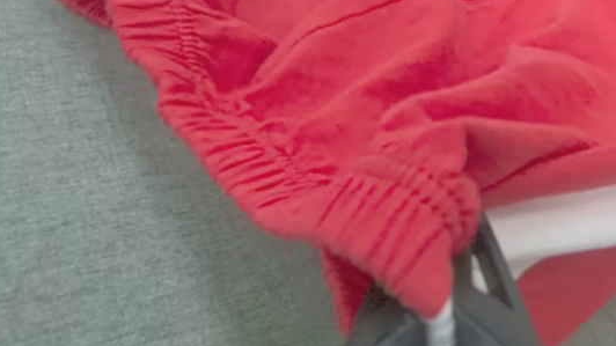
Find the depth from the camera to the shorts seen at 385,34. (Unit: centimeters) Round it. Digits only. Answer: 18
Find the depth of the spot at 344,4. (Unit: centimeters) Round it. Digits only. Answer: 19
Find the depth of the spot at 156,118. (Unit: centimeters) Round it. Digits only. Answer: 18
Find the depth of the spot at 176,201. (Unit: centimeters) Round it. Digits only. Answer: 16
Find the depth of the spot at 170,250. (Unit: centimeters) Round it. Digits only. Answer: 15
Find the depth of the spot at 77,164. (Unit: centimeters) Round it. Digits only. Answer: 16
